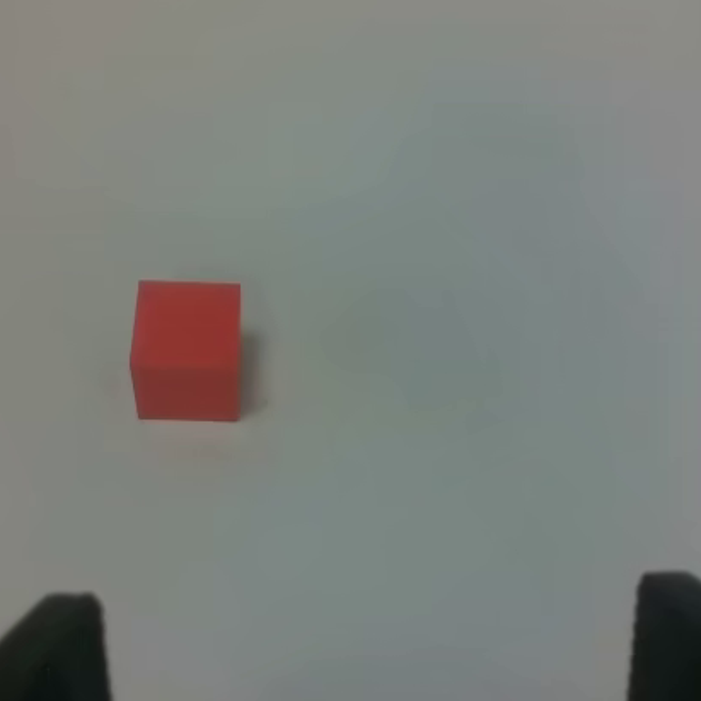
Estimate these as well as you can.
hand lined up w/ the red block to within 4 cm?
No
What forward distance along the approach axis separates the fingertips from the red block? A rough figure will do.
26 cm
